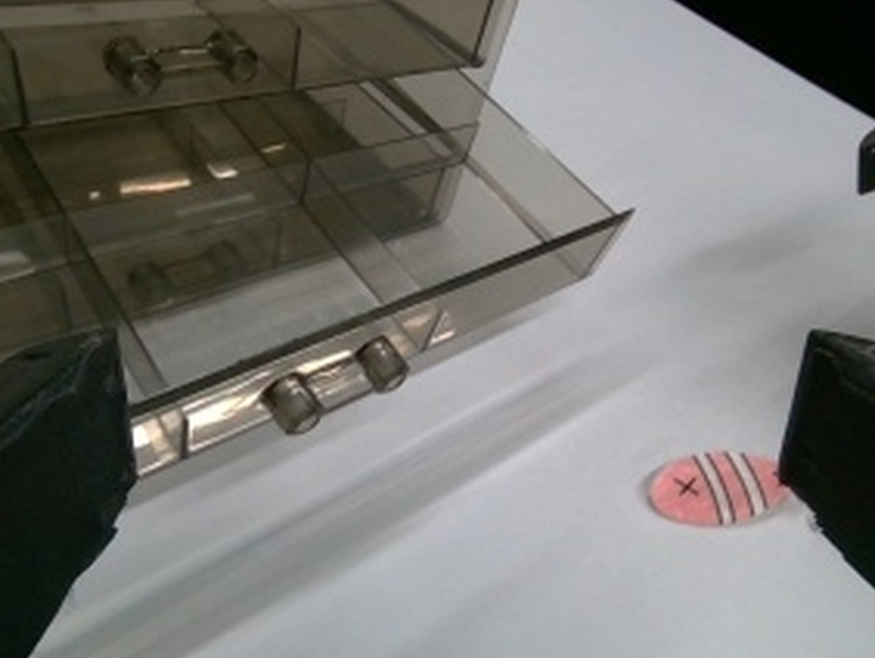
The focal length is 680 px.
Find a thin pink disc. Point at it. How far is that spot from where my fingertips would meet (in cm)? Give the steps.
Where the fingertips would meet: pixel (470, 392), depth ~ 11.4 cm
Thin pink disc: pixel (715, 488), depth ~ 21.6 cm
Forward = object depth - fingertip depth = 21.6 - 11.4 = 10.2 cm
Right of the fingertips ~ 8.8 cm
Down from the fingertips ~ 3.8 cm
Straight-line distance = sqrt(forward**2 + right**2 + down**2) = sqrt(10.2**2 + 8.8**2 + 3.8**2) = 14.0 cm
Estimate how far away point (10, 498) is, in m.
0.07
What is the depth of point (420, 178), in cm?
25.2
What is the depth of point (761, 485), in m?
0.22
